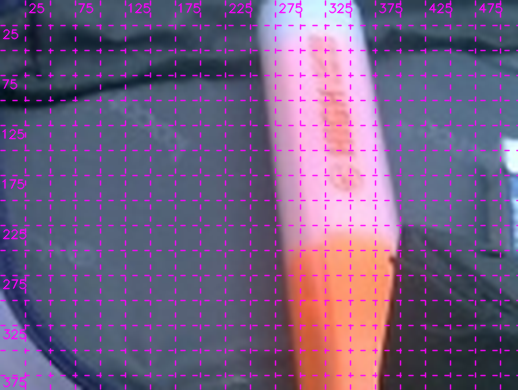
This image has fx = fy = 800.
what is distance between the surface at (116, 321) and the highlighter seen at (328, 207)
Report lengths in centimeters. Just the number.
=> 5.2
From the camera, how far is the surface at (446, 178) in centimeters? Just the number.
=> 22.0
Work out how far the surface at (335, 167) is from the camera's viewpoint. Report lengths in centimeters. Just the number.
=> 18.8
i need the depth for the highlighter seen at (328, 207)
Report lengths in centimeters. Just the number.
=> 18.2
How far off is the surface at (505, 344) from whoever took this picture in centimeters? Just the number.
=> 8.5
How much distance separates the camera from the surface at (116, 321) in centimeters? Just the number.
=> 17.2
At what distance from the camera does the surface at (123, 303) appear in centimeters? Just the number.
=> 17.5
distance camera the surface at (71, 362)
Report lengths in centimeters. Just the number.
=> 13.5
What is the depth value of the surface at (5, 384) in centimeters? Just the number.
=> 15.0
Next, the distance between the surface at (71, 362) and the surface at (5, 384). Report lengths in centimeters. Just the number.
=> 2.4
